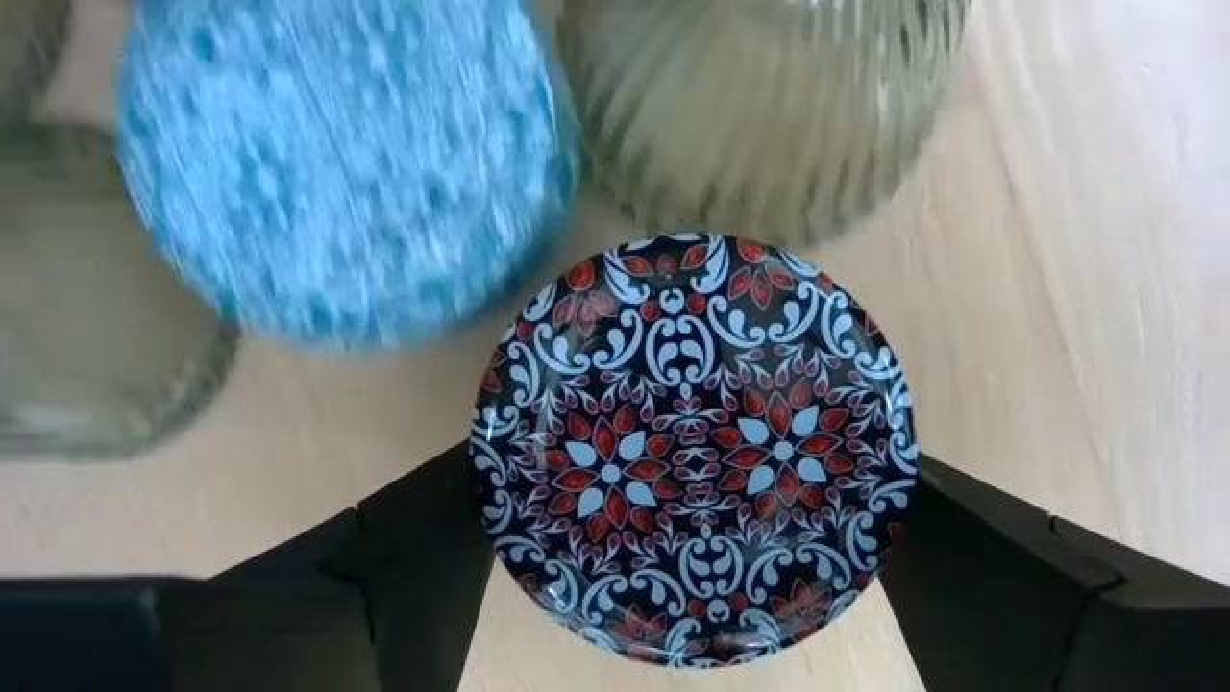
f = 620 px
Which side, left or right, should the arm veer to deliberately nudge the blue holder near (339, 164)?
Answer:
left
Were the photo reflected across its vertical midline, where would the blue holder near (339, 164) end up, left or right?
Answer:
right
